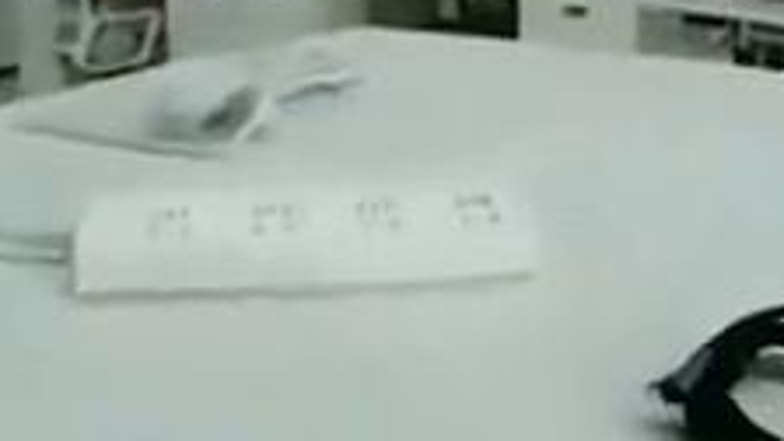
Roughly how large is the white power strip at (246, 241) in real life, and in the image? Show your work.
Physical size ≈ 19.9 cm
Edges: (74, 246), (532, 233)
Size in pixels = √((532 - 74)² + (246 - 233)²) = 458 px
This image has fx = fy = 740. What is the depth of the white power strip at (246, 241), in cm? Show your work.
Distance from the camera = focal length × physical size / size in pixels = 740 × 19.9 / 458 = 32.2 cm
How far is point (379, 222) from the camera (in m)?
0.318
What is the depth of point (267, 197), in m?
0.333
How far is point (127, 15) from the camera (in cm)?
324.6
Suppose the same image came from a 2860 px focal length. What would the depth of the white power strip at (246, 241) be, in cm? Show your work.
Distance from the camera = focal length × physical size / size in pixels = 2860 × 19.9 / 458 = 124.3 cm
